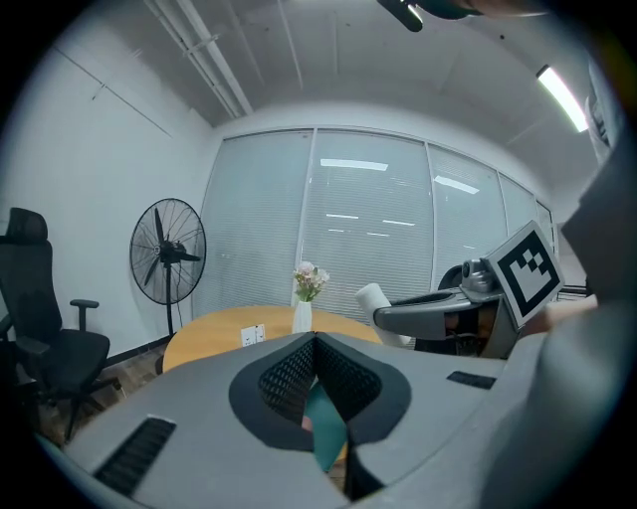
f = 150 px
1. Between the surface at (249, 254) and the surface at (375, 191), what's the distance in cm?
121 cm or so.
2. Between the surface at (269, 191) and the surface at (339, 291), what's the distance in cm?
106 cm or so.
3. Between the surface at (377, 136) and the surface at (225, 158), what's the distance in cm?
163 cm or so.
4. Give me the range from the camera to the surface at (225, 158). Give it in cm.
Roughly 135 cm.
